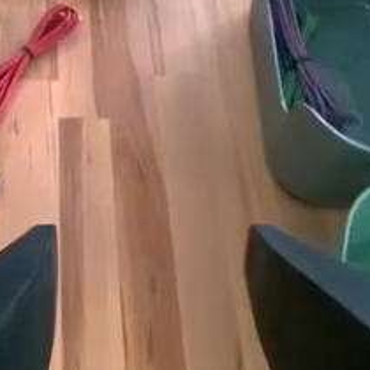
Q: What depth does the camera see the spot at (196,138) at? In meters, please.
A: 0.514 m
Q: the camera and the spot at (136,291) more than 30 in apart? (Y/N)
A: N
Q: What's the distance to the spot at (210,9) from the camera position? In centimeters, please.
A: 58.8 cm
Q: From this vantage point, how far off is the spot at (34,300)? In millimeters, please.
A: 81 mm
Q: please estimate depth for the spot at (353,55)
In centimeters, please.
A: 59.3 cm
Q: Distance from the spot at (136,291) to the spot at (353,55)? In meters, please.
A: 0.330 m
